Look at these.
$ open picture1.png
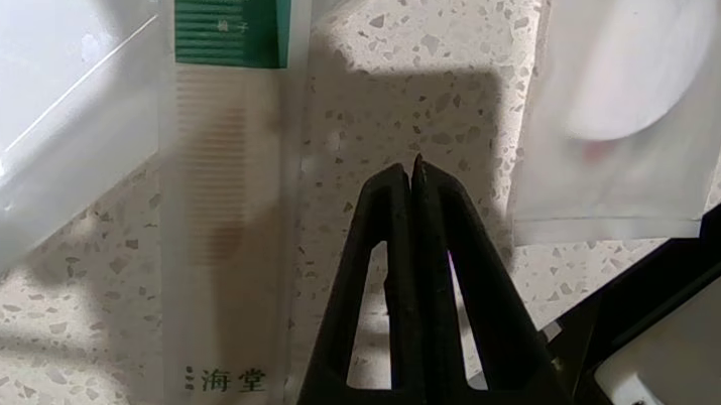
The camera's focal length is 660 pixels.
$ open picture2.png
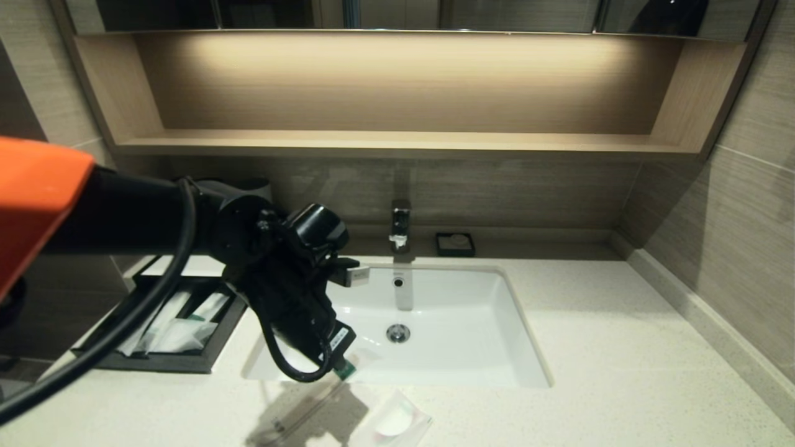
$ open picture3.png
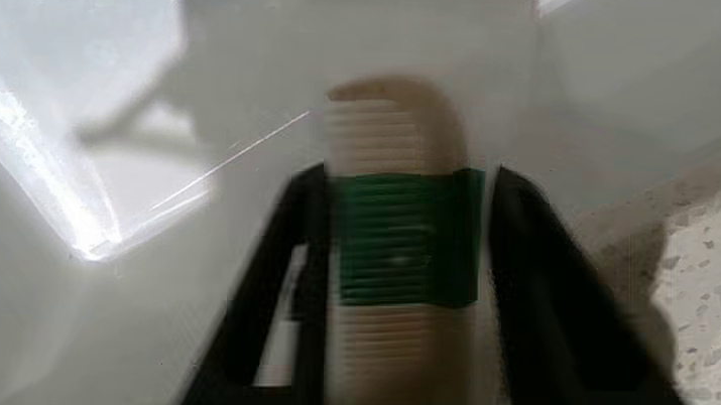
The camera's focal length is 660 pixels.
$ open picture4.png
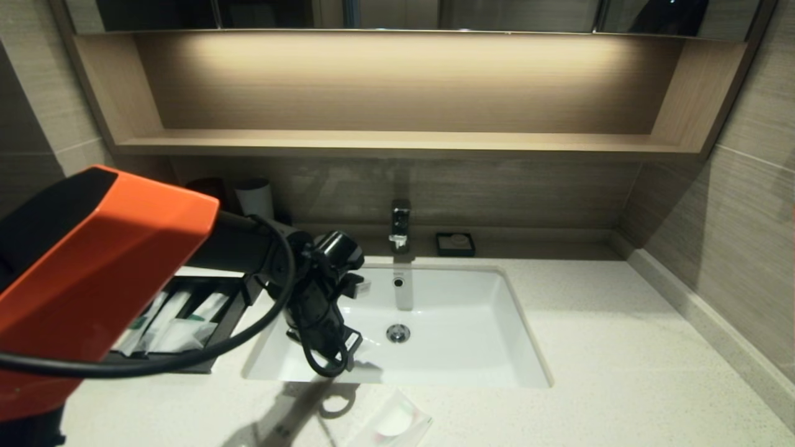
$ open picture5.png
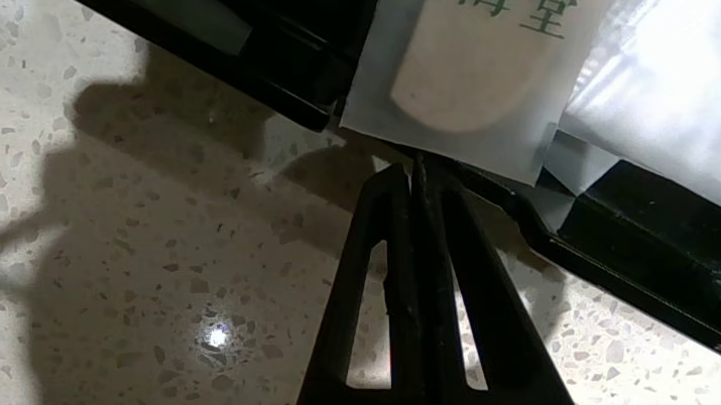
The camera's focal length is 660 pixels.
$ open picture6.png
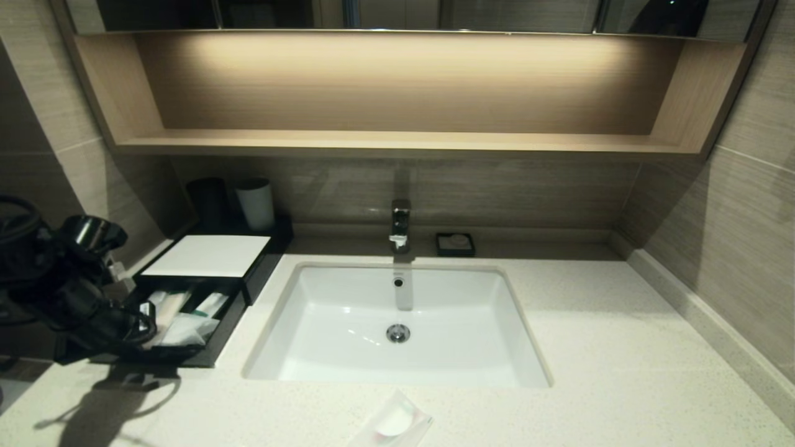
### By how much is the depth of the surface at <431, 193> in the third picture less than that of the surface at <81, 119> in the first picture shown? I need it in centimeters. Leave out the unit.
16.4

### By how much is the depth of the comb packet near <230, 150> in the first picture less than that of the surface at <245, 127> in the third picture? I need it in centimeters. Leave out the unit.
7.4

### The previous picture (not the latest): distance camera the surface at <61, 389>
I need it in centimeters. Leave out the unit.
18.2

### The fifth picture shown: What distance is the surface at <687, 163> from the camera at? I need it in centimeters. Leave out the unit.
12.5

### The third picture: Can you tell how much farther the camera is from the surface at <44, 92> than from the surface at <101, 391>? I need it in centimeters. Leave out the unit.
5.6

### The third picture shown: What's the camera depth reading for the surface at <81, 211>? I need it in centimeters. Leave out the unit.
25.5

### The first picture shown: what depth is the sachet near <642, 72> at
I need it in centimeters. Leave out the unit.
18.1

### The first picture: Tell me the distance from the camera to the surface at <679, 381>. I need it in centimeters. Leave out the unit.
32.2

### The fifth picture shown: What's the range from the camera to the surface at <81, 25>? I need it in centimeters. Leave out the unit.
14.7

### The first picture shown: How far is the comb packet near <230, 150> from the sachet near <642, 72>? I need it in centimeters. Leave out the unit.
11.5

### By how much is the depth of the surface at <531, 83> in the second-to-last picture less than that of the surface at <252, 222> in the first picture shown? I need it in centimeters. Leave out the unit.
7.2

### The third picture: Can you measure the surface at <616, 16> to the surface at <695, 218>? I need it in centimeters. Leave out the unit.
10.2

